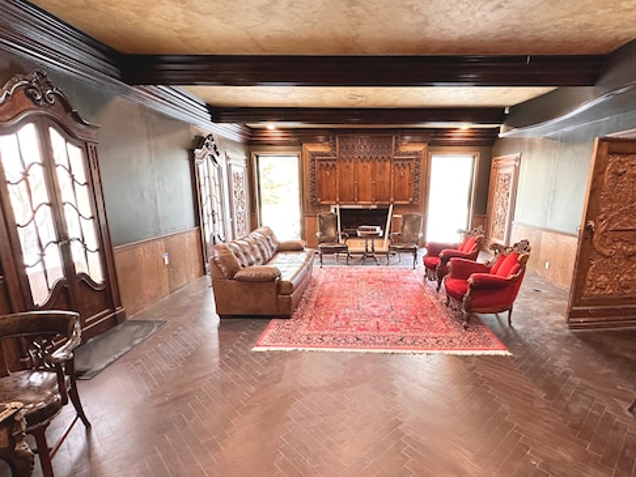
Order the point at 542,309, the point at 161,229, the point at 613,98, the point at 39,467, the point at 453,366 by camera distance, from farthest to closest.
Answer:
the point at 161,229, the point at 542,309, the point at 613,98, the point at 453,366, the point at 39,467

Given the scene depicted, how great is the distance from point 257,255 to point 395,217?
4553mm

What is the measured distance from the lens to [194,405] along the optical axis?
2.53 meters

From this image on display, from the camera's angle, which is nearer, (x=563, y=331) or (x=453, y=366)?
(x=453, y=366)

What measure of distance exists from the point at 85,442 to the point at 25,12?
3.36m

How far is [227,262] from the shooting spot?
416cm

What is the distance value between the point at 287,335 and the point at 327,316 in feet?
2.17

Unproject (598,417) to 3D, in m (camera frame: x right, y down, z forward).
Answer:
(2.07, 1.32, 2.12)

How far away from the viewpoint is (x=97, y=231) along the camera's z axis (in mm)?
4024

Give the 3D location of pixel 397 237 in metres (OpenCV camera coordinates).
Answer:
(1.85, 0.00, 7.40)

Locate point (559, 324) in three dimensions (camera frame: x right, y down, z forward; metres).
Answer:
(2.99, 1.07, 3.71)

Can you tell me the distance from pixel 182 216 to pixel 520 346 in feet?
17.4

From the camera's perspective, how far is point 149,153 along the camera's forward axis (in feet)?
16.6

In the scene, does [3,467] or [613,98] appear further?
[613,98]

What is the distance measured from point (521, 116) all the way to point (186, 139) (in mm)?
5839

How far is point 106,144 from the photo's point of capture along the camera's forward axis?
13.9 feet

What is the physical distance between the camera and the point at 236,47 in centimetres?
380

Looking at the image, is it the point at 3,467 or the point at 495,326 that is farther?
the point at 495,326

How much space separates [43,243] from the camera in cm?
338

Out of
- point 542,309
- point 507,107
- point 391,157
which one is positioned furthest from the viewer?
point 391,157

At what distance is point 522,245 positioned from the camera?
149 inches

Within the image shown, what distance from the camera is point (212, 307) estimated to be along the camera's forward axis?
4.72 metres

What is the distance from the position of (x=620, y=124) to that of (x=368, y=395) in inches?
189
